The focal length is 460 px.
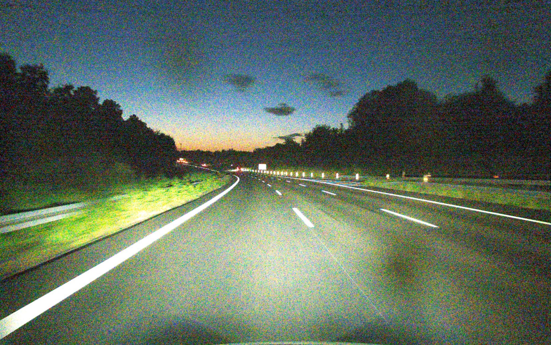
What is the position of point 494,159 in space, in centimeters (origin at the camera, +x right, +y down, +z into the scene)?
(2213, -105, 4792)

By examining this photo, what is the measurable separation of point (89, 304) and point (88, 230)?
6.24 metres

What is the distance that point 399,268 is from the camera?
293 inches

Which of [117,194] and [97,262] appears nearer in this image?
[97,262]

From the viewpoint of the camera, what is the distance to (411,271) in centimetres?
732

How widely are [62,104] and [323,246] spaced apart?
75.9 meters

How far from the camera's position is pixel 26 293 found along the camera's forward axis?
572 cm

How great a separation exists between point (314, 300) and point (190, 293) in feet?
5.09

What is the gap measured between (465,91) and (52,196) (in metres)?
63.9

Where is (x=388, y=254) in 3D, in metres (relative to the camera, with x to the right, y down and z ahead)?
(2.07, 1.54, 8.86)

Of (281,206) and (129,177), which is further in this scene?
(281,206)

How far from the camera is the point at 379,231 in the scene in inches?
482

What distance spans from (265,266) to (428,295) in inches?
107

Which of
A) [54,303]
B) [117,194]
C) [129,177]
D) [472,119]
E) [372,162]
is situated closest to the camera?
[54,303]

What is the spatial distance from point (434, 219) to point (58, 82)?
75216 millimetres

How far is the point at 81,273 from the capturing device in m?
6.87

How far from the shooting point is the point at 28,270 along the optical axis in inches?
290

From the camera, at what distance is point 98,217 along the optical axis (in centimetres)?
1186

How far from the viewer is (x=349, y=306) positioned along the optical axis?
530 centimetres

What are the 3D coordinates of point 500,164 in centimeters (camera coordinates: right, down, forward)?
(2284, -57, 4793)

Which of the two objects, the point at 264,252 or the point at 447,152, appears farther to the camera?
the point at 447,152

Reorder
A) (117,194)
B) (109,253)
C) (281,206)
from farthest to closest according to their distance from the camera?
(281,206) > (117,194) > (109,253)

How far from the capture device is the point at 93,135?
260ft
